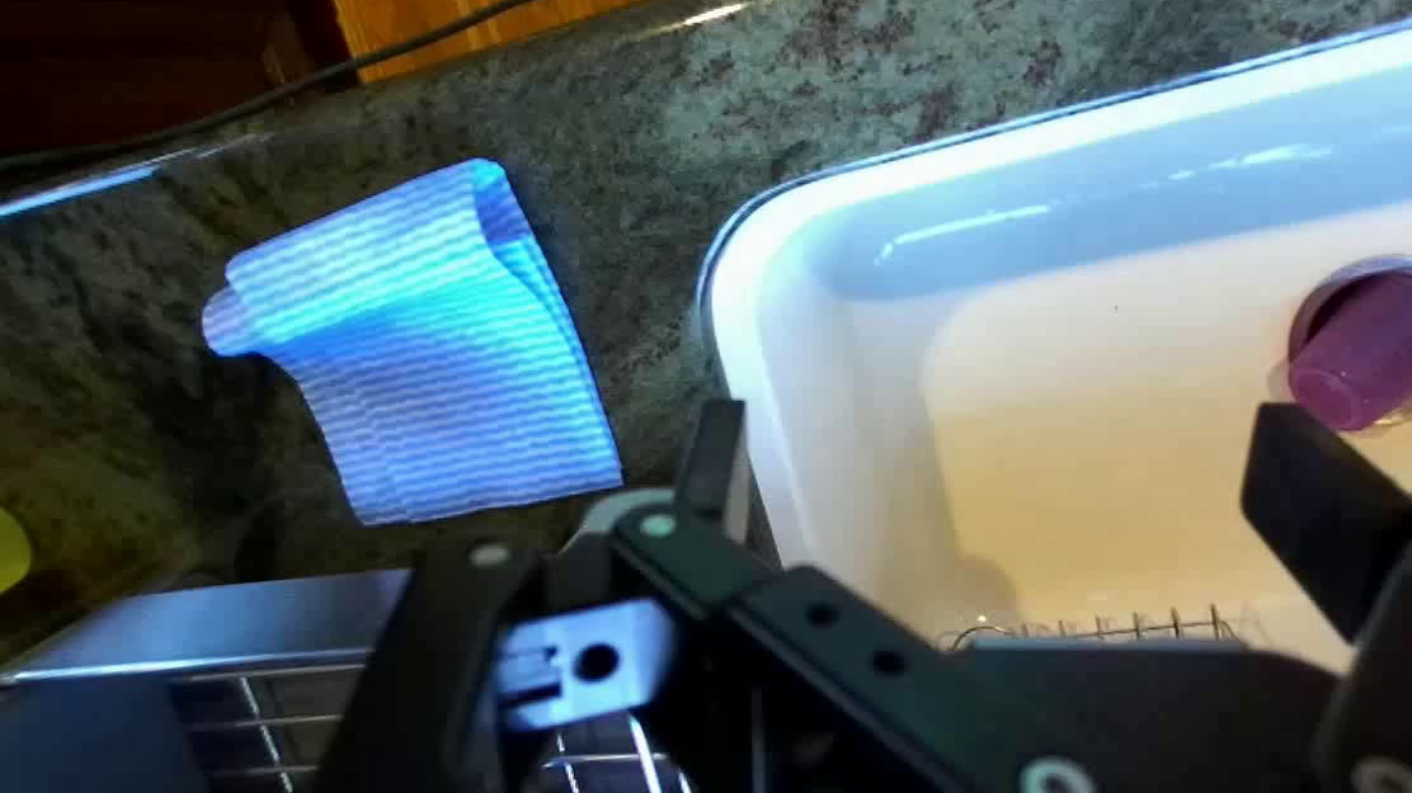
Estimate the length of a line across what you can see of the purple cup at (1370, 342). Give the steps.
True size: about 7.8 cm
Edges: (1346, 294), (1403, 407)
Size in pixels = sqrt((1403 - 1346)^2 + (407 - 294)^2) = 127 px
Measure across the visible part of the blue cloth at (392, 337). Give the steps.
True size: about 16.7 cm
Edges: (339, 211), (467, 514)
Size in pixels = sqrt((467 - 339)^2 + (514 - 211)^2) = 329 px
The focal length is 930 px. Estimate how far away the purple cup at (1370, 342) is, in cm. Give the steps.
Distance from the camera = focal length * true size / size in pixels = 930 * 7.8 / 127 = 57.1 cm
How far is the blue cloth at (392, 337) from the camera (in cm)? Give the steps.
Distance from the camera = focal length * true size / size in pixels = 930 * 16.7 / 329 = 47.2 cm
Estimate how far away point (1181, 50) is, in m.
0.38
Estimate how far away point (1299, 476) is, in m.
0.14
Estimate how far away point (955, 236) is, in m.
0.62
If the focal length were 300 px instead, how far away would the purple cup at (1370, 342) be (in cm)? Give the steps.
Distance from the camera = focal length * true size / size in pixels = 300 * 7.8 / 127 = 18.4 cm
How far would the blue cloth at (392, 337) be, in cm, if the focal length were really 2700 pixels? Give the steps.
Distance from the camera = focal length * true size / size in pixels = 2700 * 16.7 / 329 = 137.1 cm
